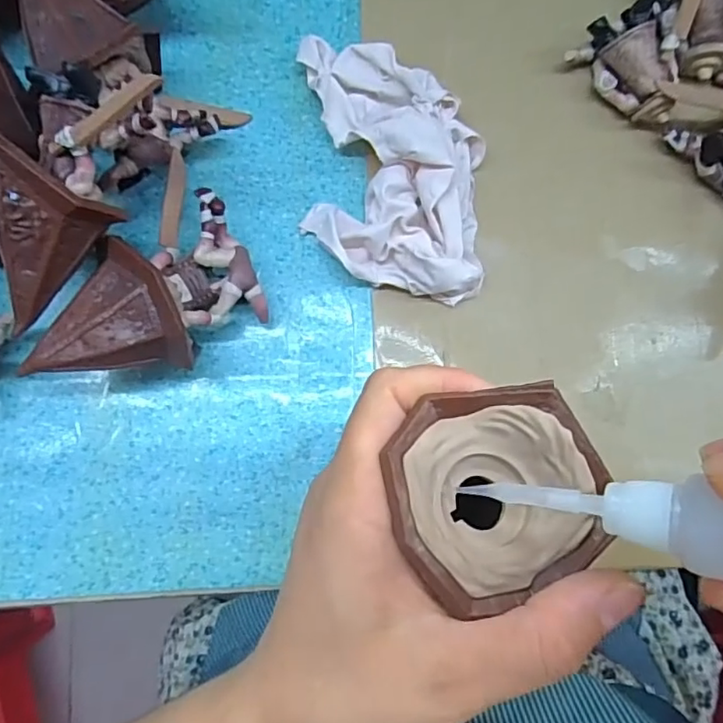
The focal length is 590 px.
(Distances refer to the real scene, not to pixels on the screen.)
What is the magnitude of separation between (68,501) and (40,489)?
0.01 metres

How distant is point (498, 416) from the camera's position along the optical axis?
0.574ft

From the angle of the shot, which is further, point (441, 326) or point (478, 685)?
point (441, 326)

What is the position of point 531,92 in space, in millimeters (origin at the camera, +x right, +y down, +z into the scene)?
(95, -149, 328)

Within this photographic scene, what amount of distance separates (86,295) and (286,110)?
148 mm

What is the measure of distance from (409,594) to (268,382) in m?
0.16

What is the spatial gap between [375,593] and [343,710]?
31mm

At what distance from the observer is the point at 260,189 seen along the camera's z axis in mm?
309

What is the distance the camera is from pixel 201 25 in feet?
1.05

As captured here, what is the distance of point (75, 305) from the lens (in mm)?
243

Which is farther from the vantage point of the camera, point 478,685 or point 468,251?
point 468,251

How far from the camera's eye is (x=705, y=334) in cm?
31.9

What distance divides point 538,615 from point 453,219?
0.20m

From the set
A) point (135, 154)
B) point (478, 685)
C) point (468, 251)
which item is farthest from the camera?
point (468, 251)

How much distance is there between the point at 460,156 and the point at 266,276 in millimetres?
118

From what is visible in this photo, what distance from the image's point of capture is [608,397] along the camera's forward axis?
0.31m

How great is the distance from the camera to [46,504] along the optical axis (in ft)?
0.93

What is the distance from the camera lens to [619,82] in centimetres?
31.4

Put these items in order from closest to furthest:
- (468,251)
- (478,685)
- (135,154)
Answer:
1. (478,685)
2. (135,154)
3. (468,251)

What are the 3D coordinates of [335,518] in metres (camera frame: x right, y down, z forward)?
(-0.007, 0.044, 0.165)

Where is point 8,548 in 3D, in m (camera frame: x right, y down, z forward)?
(-0.167, 0.089, 0.280)

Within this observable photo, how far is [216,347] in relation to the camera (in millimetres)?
298
